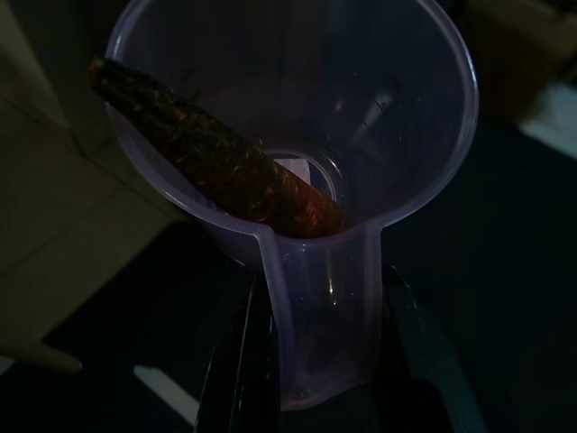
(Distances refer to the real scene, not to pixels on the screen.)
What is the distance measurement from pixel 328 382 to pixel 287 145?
0.385 ft

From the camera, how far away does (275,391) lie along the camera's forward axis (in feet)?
0.218

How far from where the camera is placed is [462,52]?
0.103 meters

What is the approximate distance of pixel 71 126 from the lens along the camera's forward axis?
2.722ft

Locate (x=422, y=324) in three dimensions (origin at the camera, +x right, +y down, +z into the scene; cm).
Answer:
(2.5, 2.1, 7.1)

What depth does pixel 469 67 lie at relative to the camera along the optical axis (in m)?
0.101

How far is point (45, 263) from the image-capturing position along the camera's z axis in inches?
31.42

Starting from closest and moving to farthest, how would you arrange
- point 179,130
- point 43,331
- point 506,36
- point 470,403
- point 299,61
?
point 470,403
point 179,130
point 299,61
point 43,331
point 506,36

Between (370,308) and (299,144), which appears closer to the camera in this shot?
(370,308)

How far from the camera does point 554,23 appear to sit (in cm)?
98.4

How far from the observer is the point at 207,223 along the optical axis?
76mm

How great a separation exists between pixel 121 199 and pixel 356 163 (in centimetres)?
84.2

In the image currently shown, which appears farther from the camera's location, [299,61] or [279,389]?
[299,61]

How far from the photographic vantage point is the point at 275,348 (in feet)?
0.233

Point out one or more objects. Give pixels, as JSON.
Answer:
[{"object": "dark carrot", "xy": [216, 163]}]

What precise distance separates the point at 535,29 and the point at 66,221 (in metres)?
1.323

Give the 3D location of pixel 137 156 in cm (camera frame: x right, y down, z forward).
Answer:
(-3.5, -1.3, 8.2)

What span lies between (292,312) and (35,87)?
976mm
